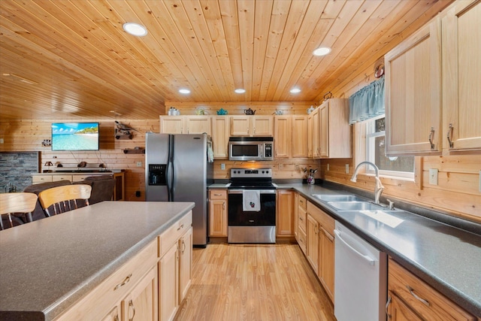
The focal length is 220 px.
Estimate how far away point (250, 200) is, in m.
3.377
